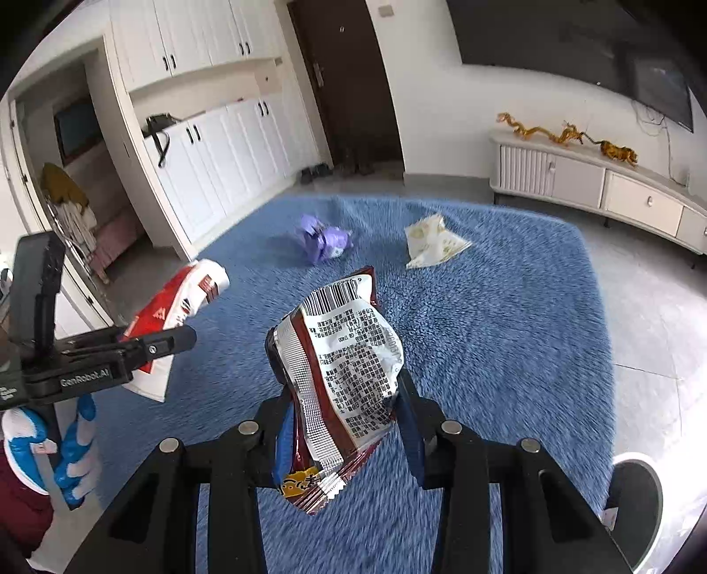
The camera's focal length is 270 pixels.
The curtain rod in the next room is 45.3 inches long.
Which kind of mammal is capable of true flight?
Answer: Bats
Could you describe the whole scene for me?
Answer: This is a living room with a large rug on a grey tiled floor, with a purple crumpled wrapper and a cream-coloured one lying on it. White cabinets and a dark door stand at the back, and a TV hangs on the wall above a low white console with a golden dragon-like ornament. In the foreground, two black grippers are each holding a piece of what looks like litter.
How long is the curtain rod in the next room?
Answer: The curtain rod in the next room is 45.3 inches long.
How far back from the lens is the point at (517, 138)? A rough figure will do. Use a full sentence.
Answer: Relative to the camera, the point at (517, 138) sits at a depth of 953 millimeters.
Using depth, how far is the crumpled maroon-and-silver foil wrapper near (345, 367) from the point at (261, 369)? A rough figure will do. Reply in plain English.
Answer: Straight-line distance, the crumpled maroon-and-silver foil wrapper near (345, 367) to the point at (261, 369): 150 millimeters.
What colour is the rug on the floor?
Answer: Blue
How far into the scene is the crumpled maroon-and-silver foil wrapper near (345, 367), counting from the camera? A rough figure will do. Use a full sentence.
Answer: From where the picture was taken, the crumpled maroon-and-silver foil wrapper near (345, 367) is about 105 millimeters away.
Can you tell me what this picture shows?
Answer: A black gripper holds a crumpled snack wrapper above a rug in a living room, while another gripper at the left holds a crushed red and white item.
